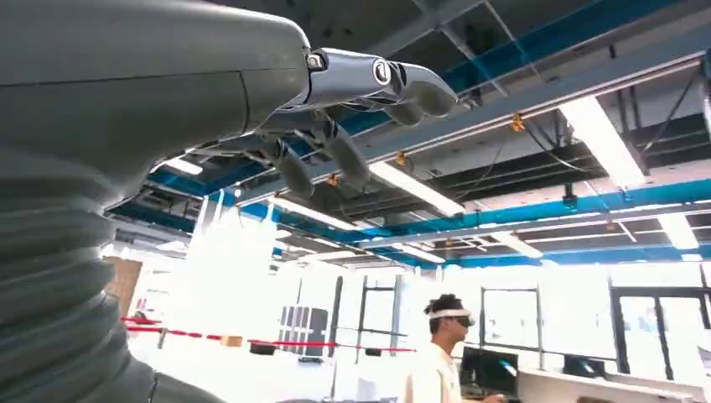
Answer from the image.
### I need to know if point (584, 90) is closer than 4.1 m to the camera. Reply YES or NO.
YES.

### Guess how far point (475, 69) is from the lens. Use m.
2.479

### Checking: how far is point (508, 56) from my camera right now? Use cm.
234.5

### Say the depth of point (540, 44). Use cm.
223.4

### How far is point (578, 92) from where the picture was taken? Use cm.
204.0

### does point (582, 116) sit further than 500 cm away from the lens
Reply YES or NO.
NO.

